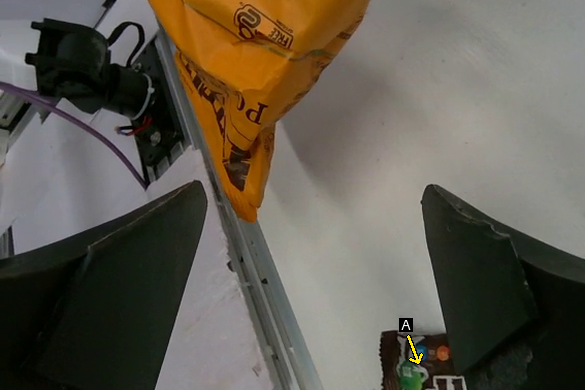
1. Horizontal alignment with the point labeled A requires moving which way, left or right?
Right.
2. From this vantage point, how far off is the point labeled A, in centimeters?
24.8 cm.
